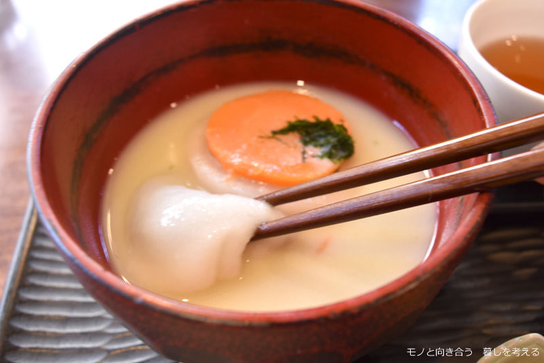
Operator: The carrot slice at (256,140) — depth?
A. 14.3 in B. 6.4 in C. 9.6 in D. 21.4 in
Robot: B. 6.4 in
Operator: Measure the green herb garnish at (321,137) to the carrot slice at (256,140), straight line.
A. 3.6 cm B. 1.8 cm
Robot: B. 1.8 cm
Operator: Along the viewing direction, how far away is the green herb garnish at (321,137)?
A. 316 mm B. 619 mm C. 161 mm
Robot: C. 161 mm
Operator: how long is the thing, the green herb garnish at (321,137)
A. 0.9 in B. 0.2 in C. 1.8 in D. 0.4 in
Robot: A. 0.9 in
